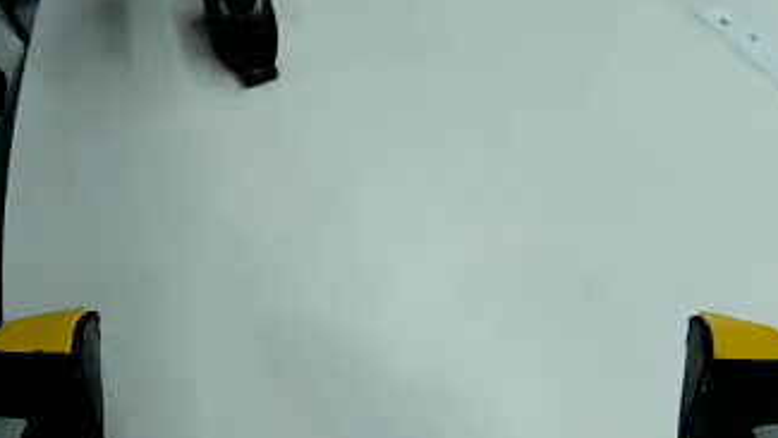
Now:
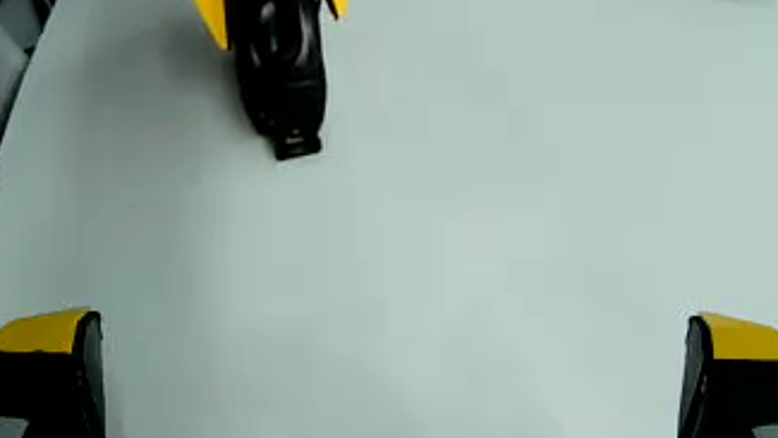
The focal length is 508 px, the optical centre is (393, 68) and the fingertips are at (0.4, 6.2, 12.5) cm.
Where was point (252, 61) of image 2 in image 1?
[221, 11]
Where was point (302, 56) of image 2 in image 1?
[258, 6]
